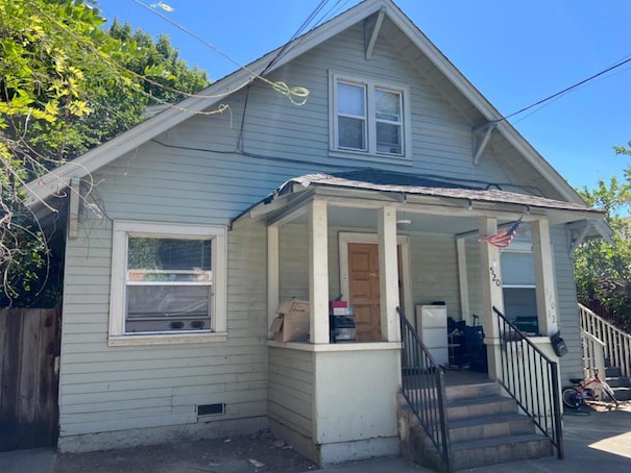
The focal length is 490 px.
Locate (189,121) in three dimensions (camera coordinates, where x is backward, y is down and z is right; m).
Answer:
(-7.06, -1.65, -1.81)

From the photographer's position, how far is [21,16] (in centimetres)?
316

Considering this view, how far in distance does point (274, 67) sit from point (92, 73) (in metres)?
3.69

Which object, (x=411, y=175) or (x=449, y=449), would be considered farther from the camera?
(x=411, y=175)

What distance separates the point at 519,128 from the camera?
8854 mm

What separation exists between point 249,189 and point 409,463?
4259mm

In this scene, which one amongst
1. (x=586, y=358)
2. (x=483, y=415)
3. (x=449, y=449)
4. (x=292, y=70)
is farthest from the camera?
(x=586, y=358)

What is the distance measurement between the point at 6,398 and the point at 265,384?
10.7 ft

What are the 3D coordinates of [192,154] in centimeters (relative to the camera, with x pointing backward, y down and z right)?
(-705, -118, -177)

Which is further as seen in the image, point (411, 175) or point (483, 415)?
point (411, 175)

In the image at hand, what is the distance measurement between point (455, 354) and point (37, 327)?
6264 mm

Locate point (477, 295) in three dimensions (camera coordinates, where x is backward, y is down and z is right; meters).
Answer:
(-8.70, 1.05, 2.87)

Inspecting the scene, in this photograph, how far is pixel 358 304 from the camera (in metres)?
7.85

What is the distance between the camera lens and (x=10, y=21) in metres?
3.17

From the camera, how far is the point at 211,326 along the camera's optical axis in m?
6.86

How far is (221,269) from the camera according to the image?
6.96 meters

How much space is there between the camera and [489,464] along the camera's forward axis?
17.2 feet

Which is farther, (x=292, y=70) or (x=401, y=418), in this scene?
(x=292, y=70)

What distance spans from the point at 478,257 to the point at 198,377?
5.25 m

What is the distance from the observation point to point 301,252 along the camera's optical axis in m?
7.53

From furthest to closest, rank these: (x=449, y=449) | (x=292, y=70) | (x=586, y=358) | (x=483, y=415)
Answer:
(x=586, y=358) > (x=292, y=70) > (x=483, y=415) > (x=449, y=449)

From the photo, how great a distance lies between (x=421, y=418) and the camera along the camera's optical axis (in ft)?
17.7

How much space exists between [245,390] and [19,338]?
3008 millimetres
